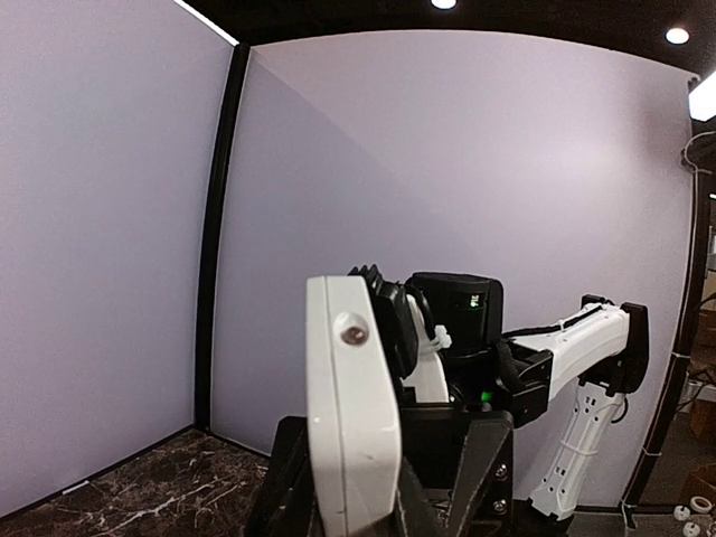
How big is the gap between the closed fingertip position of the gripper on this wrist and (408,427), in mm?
93

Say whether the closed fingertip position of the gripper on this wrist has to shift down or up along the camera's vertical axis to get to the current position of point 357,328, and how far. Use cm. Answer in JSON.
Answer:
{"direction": "up", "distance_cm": 4.2}

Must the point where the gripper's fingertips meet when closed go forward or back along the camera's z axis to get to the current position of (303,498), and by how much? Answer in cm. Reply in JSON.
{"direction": "back", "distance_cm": 2.1}

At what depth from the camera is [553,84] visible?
0.601m

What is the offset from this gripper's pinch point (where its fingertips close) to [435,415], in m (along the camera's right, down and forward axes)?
(0.040, 0.017, 0.083)

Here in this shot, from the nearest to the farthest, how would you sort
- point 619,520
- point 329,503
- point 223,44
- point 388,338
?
1. point 329,503
2. point 388,338
3. point 619,520
4. point 223,44

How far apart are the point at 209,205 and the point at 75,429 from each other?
22.24 inches

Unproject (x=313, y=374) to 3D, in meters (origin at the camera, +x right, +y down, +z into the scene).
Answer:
(-0.007, 0.020, 0.072)

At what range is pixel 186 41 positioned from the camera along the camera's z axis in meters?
0.666

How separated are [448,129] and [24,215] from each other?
2.434 feet

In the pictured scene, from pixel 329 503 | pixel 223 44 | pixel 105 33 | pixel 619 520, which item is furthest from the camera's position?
pixel 223 44

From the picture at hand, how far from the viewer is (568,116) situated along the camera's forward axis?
0.596 metres

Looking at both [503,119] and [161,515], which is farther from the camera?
[503,119]

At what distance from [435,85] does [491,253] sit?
0.343 metres

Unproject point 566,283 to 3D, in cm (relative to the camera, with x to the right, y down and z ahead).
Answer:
(39.4, 2.4, 61.8)

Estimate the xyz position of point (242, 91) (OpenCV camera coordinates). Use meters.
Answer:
(-0.257, -0.431, 0.835)

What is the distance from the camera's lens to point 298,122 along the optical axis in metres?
0.786

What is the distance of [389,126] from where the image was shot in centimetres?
71.8

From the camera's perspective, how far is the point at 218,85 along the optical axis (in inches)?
31.37

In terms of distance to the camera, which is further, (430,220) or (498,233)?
(430,220)

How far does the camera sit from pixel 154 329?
734 mm

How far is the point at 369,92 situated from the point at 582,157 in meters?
0.437

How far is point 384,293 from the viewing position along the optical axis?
0.165 meters

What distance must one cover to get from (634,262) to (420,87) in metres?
0.530

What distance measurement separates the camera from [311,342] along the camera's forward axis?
7.9 centimetres

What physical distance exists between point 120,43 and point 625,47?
8.771ft
